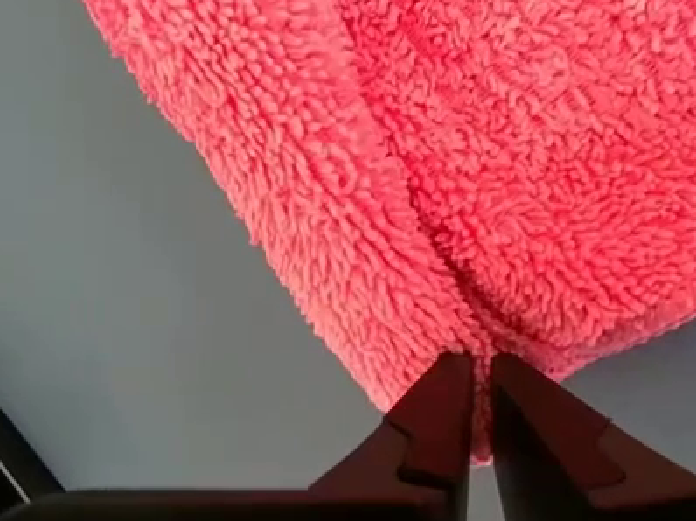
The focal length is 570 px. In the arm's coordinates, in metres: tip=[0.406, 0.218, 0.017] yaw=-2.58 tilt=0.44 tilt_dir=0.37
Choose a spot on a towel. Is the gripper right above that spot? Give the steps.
Towel: pixel (527, 145)
Spot straight below the gripper: (490, 357)
Gap right in the image ~ 0.007 m
Gap up in the image ~ 0.043 m
Image right, in the arm's axes = (cos(yaw), sin(yaw)) = (cos(-2.58), sin(-2.58)) = (-0.846, -0.533)
Image up, in the arm's axes = (-sin(yaw), cos(yaw)) = (0.533, -0.846)
Move = gap right * image right + gap up * image up = 0.007 * (-0.846, -0.533) + 0.043 * (0.533, -0.846) = (0.017, -0.040) m
New position = tip + move = (0.406, 0.218) + (0.017, -0.040) = (0.423, 0.178) m
Length of the move = sqrt(0.017**2 + (-0.040)**2) = 0.043 m
Lined up (within 0.02 m)? 0.043 >= 0.02, so no
